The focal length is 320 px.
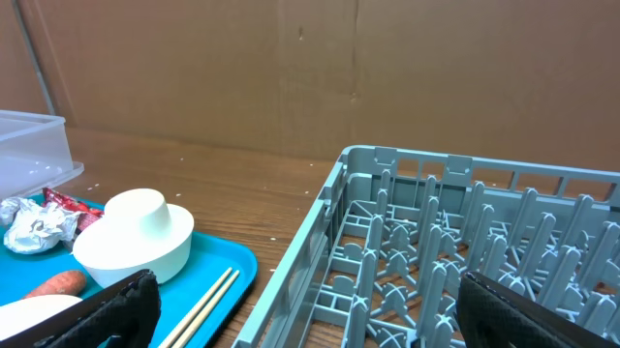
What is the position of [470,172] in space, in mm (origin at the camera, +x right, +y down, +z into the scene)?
(205, 0, 392)

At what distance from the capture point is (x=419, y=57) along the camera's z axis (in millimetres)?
518

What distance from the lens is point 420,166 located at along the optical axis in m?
0.41

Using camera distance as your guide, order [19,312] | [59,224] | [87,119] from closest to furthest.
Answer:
1. [19,312]
2. [59,224]
3. [87,119]

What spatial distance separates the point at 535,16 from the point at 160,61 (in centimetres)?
69.1

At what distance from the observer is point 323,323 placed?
29.8cm

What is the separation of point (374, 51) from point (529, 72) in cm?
24.0

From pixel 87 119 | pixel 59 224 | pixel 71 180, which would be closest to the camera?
pixel 59 224

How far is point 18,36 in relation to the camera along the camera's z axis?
77.3 centimetres

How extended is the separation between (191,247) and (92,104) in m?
0.63

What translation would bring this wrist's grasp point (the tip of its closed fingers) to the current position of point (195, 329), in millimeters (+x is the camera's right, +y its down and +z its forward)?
(-102, 108, 190)

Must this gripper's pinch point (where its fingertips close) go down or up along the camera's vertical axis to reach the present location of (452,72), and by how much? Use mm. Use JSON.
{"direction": "up", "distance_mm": 199}

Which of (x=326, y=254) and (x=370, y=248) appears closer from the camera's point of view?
(x=370, y=248)

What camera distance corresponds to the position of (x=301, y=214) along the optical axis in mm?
474

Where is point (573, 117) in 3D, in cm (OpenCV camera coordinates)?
(41.5, -8.6, 48.4)

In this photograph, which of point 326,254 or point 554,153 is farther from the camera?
point 554,153

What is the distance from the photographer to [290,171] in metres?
0.61

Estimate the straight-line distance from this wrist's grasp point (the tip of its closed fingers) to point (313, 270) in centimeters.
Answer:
19.7

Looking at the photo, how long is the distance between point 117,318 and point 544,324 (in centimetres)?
9.5

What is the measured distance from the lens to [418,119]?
55.9 centimetres

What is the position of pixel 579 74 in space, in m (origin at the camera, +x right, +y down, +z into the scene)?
(0.403, -0.145, 0.460)

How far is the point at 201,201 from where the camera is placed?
505 mm

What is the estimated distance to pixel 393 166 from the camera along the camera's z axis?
0.42 m

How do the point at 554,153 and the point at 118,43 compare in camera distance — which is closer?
the point at 554,153

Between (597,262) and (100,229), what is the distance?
0.52 m

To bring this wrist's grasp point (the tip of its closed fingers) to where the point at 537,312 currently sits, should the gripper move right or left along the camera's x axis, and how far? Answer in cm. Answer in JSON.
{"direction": "right", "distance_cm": 5.0}

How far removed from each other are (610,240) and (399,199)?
21.8cm
